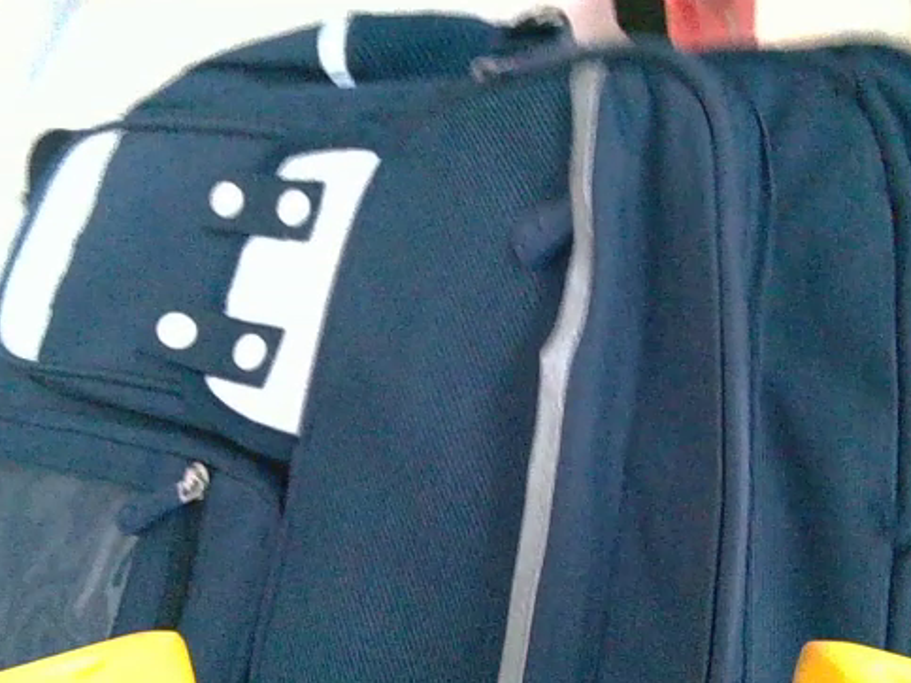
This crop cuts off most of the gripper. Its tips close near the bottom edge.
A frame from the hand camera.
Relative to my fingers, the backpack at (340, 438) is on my left.
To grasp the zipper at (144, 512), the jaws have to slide left.
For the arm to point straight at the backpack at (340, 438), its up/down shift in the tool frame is 0.047 metres down.
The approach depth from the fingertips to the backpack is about 0.150 metres.
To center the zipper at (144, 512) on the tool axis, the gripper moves 0.132 metres left and 0.088 metres down.
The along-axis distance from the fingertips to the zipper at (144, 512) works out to 0.165 metres.
